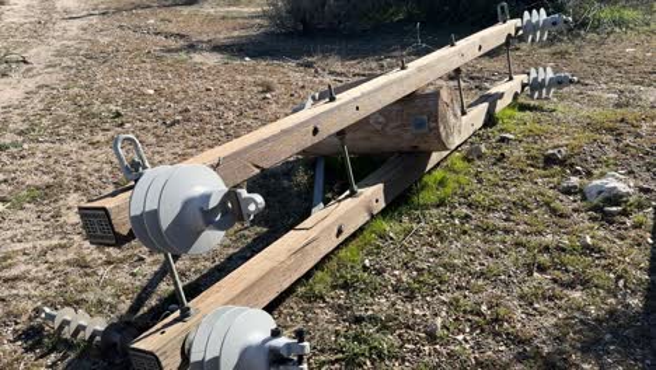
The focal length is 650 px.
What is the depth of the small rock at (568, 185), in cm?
490.2
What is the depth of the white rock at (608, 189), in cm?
469.5
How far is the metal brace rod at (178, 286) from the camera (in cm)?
301.4
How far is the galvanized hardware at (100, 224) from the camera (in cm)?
259.4
